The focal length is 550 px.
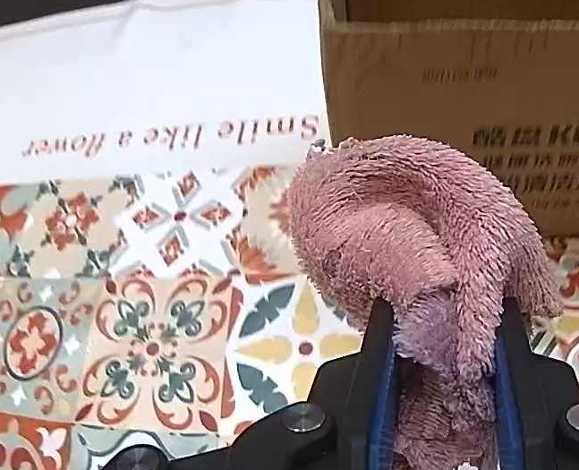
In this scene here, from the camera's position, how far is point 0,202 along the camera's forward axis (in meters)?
0.415

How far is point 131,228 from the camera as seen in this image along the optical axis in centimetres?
37.0

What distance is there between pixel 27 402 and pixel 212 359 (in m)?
0.125

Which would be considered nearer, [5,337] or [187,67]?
[5,337]

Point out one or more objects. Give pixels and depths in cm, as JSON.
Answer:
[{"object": "mauve fluffy towel", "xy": [423, 238], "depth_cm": 11.4}, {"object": "open cardboard box", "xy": [540, 66], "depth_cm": 20.5}, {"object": "patterned tablecloth", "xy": [2, 335], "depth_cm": 33.4}]

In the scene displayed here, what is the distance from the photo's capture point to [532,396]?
83 millimetres

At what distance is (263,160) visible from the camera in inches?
15.35

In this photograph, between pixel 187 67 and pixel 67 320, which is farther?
pixel 187 67

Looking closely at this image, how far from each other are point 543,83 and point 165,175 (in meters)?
0.274

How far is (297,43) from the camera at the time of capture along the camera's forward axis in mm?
481

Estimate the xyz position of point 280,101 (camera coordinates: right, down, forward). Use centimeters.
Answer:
(-0.9, -10.4, 43.0)

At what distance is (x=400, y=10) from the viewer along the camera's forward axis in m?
0.338

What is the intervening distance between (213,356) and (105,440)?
80 millimetres

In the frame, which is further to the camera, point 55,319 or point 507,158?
point 55,319

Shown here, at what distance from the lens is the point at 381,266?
0.383 feet

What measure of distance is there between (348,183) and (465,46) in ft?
0.374

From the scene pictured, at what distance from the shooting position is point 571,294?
0.277 m

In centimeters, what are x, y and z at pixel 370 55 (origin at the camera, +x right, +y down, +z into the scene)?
(3.1, -7.2, 21.2)
